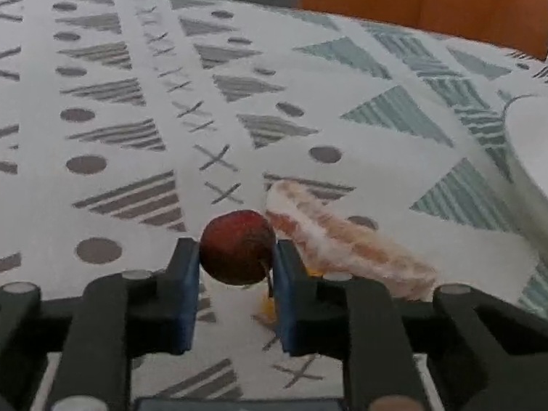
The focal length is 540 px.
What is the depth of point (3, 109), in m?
0.266
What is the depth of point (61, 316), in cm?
9.0
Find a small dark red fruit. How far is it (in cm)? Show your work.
Position in the image: (238, 241)
Edge pixels: (237, 210), (237, 285)
Apparent span = 285 - 210 = 75 px
True span ≈ 2.1 cm
Depth = focal length × true span / apparent span = 540 × 2.1 / 75 = 15.1 cm
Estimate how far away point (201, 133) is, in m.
0.284
